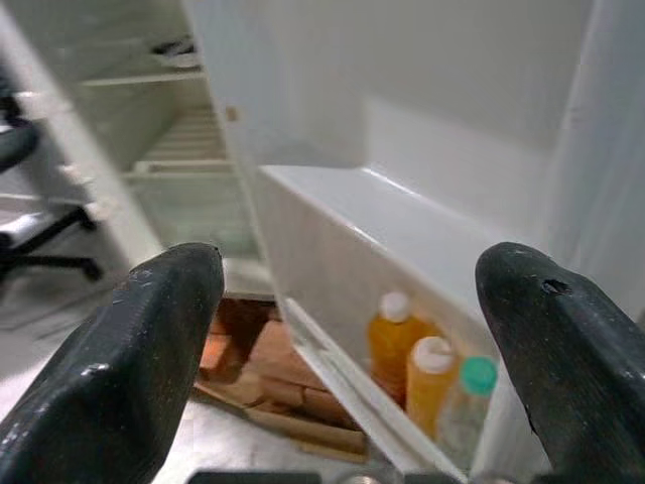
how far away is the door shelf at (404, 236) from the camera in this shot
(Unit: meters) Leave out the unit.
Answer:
0.344
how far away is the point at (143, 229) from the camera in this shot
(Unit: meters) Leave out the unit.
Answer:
0.887
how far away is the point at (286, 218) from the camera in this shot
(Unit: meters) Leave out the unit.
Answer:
0.520
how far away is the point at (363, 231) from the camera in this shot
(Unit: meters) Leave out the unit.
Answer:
0.359
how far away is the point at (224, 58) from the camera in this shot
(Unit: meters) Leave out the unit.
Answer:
0.407
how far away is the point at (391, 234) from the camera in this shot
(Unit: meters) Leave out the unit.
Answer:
0.349
